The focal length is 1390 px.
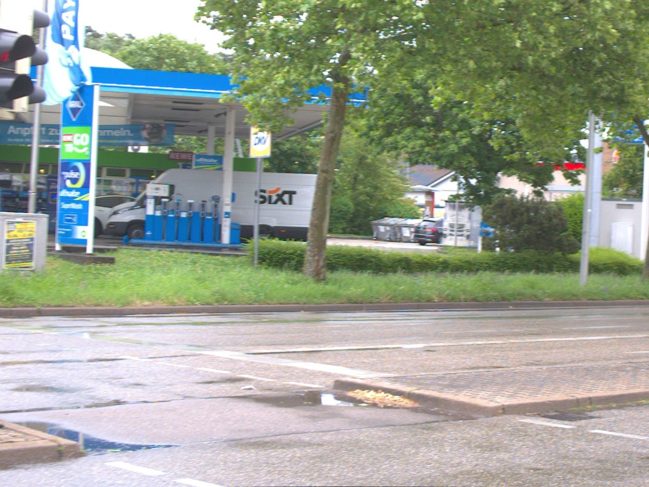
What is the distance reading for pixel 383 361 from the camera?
52.9 feet

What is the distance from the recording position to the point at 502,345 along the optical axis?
62.7 ft

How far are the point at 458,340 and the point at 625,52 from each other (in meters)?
9.55

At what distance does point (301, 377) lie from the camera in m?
13.9

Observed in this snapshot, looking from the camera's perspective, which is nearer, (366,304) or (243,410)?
(243,410)

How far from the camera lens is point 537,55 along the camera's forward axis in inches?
953

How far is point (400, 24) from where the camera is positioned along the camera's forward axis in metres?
23.6

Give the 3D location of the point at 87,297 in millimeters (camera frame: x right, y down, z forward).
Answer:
(-4012, 912, 23557)

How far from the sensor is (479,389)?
12.7m

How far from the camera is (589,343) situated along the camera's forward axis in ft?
65.3

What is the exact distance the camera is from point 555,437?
419 inches

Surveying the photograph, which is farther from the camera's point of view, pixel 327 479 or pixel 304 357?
pixel 304 357

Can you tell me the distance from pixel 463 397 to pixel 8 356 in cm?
532

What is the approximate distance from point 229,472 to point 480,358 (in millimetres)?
8518

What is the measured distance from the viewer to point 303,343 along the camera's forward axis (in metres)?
17.8

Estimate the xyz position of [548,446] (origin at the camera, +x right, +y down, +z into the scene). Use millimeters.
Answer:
(1621, 1461, 10059)

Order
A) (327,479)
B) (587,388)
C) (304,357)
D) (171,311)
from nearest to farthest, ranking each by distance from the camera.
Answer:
1. (327,479)
2. (587,388)
3. (304,357)
4. (171,311)

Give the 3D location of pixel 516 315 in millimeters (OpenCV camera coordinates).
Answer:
(3585, 1338, 25974)

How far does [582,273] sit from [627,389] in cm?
2265

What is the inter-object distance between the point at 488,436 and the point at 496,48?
16.7 metres

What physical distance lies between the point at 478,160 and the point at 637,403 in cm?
4301

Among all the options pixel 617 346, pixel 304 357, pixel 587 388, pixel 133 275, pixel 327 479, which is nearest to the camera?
pixel 327 479

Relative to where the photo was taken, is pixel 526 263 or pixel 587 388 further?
pixel 526 263
